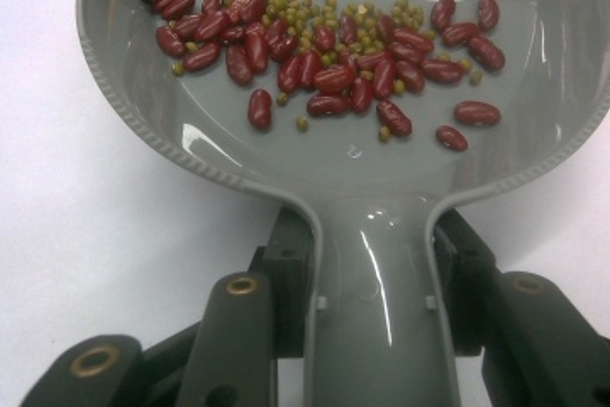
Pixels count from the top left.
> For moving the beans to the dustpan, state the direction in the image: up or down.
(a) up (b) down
(b)
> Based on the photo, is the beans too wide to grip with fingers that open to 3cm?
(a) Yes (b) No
(b)
